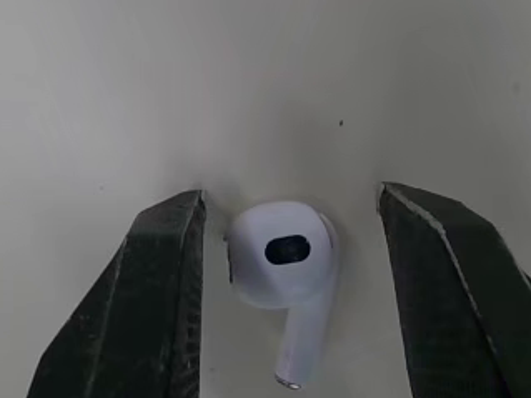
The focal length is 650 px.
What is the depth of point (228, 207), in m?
0.106
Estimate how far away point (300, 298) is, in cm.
10.0
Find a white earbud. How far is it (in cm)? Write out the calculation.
Pixel: (282, 242)
Opposite edges: (242, 299), (333, 291)
Apparent size = √((333 - 242)² + (299 - 291)²) = 91 px
Actual size ≈ 1.4 cm
Distance from the camera = focal length · actual size / apparent size = 650 · 1.4 / 91 = 10.0 cm
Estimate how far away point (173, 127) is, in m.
0.103
